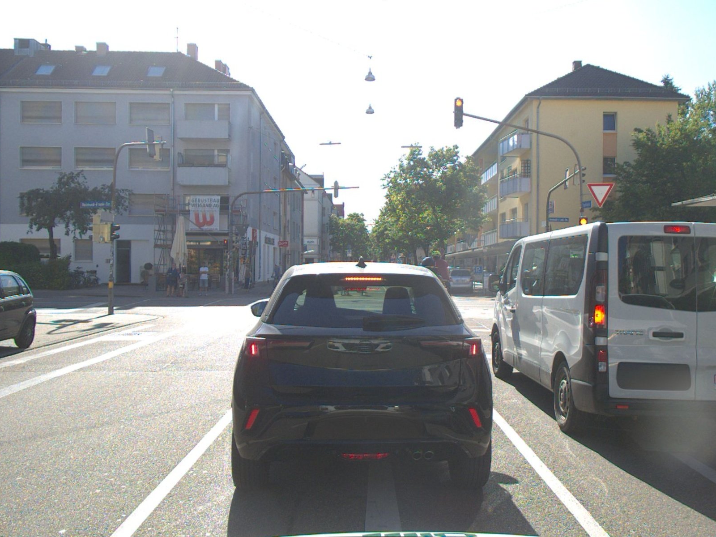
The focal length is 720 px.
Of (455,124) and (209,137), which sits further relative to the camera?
(209,137)

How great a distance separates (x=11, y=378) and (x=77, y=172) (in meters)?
39.8

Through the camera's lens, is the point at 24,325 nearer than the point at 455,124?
Yes

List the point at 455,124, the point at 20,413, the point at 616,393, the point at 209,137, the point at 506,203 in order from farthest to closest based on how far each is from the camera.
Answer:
the point at 506,203
the point at 209,137
the point at 455,124
the point at 20,413
the point at 616,393

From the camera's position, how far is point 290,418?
450 centimetres

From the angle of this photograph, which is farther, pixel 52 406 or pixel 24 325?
pixel 24 325

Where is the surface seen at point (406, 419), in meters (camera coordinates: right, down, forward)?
(0.30, 0.88, 4.42)

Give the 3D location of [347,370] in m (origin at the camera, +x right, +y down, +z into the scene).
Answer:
(-0.07, 0.61, 4.54)

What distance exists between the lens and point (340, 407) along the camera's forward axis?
14.8ft

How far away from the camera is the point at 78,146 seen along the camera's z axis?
1856 inches

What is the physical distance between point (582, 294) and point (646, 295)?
621mm

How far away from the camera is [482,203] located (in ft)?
188

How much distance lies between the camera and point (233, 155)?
46960mm

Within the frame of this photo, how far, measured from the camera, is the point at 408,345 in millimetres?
4515

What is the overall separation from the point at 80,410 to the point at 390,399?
4.81m

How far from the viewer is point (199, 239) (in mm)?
47001

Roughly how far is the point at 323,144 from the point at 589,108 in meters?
17.5

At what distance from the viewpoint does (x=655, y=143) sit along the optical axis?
1609 inches

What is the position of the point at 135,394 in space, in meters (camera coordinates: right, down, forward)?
(-2.68, 1.44, 8.82)

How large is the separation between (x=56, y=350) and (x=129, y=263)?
3861 centimetres

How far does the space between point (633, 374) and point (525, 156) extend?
4455 centimetres

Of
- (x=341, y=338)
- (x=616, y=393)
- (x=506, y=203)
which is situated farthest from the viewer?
(x=506, y=203)

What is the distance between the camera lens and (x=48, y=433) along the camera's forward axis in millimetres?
6876
